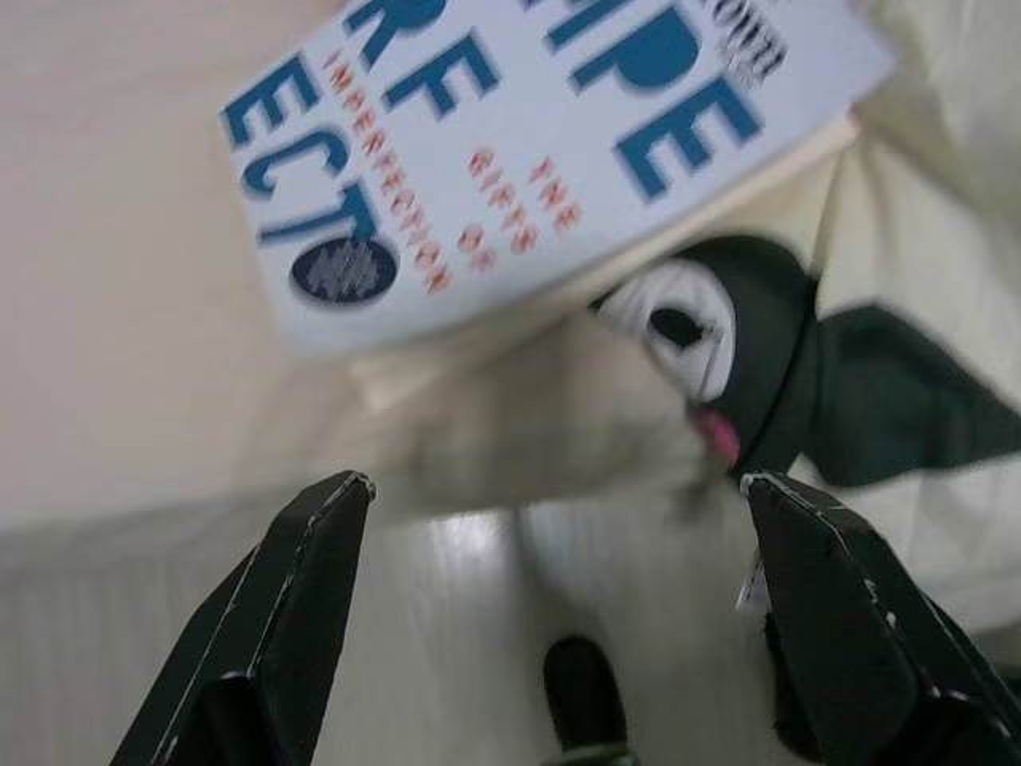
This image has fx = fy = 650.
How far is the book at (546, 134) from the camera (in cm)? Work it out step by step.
Physical size ≈ 18.2 cm
Edge pixels: (246, 208), (887, 50)
Size in pixels = sqrt((887 - 246)^2 + (208 - 50)^2) = 660 px
Depth = focal length * physical size / size in pixels = 650 * 18.2 / 660 = 17.9 cm
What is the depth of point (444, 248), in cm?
18.9
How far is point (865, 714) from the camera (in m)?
0.07
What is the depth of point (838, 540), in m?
0.08
